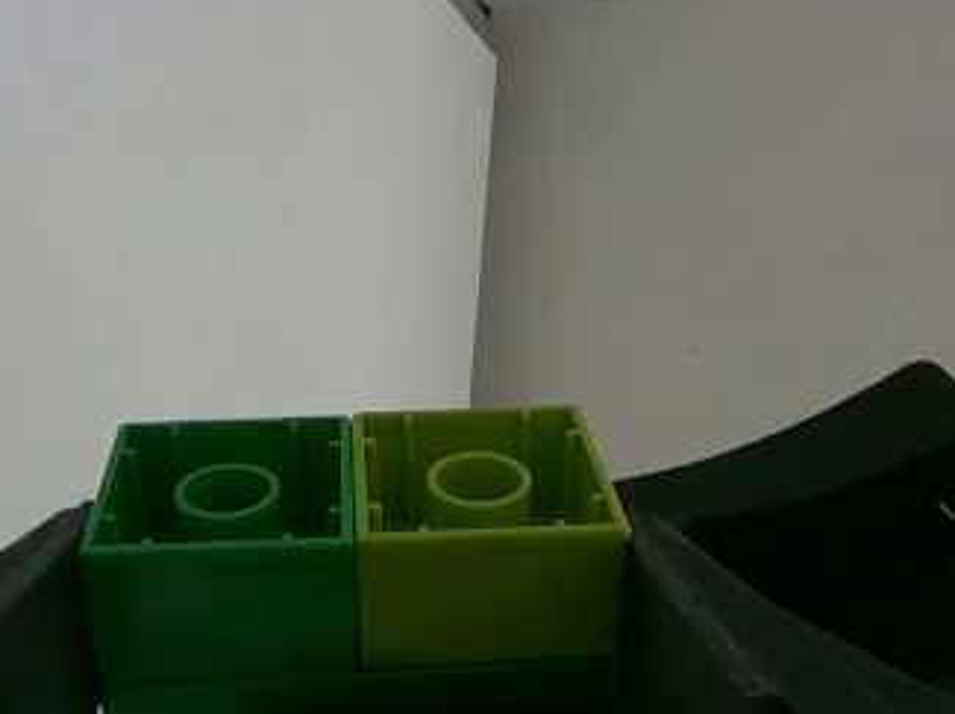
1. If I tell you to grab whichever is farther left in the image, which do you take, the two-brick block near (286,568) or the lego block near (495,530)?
The two-brick block.
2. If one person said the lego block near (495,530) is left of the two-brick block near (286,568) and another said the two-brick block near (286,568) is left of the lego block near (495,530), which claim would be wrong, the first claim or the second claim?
The first claim.
